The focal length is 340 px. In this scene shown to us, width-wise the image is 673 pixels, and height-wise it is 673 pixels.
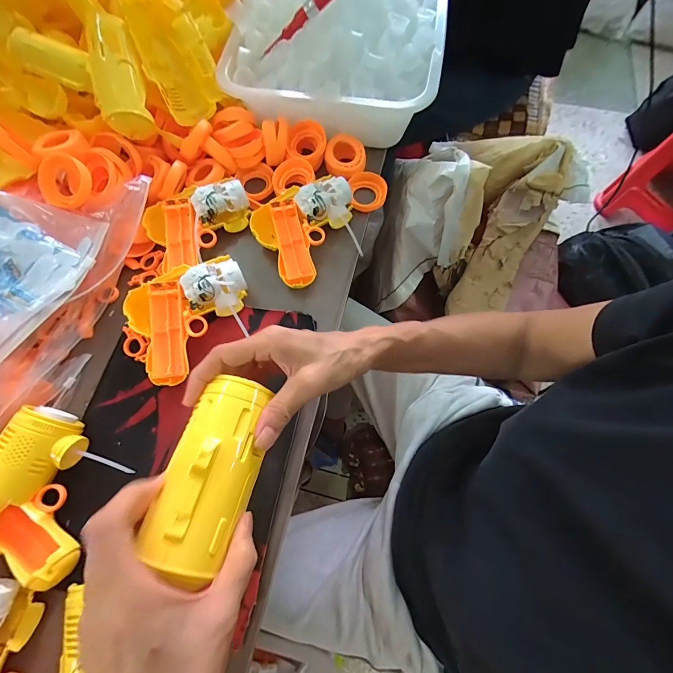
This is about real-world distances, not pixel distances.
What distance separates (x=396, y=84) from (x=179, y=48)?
0.288 m

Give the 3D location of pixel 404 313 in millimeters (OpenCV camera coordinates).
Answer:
(115, -39, 578)

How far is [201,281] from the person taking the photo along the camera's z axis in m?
0.387

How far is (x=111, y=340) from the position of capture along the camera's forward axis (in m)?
0.408

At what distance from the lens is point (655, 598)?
149mm

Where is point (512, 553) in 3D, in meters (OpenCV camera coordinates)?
(0.113, 0.139, 0.218)

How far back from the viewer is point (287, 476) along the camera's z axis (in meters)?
0.349

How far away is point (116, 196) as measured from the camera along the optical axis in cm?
40.0

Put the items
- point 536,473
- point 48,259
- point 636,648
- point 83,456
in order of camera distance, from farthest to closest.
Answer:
point 48,259
point 83,456
point 536,473
point 636,648

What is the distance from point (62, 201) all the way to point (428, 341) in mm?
446

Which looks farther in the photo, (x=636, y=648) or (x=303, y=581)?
(x=303, y=581)

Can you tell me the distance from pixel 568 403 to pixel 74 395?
482mm

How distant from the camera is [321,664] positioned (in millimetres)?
453

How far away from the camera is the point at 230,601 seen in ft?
0.626

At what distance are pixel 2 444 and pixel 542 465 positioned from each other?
1.479 feet

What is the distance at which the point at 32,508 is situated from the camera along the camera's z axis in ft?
1.031

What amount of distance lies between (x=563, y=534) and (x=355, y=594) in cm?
29.8

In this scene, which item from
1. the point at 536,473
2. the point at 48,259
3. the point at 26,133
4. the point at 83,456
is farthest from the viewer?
the point at 26,133

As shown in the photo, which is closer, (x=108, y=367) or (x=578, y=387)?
(x=578, y=387)

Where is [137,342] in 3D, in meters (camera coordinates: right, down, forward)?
(-0.236, 0.008, 0.401)

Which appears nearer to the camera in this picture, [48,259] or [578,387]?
[578,387]

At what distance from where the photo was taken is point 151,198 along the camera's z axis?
17.54 inches

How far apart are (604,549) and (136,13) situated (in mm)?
685
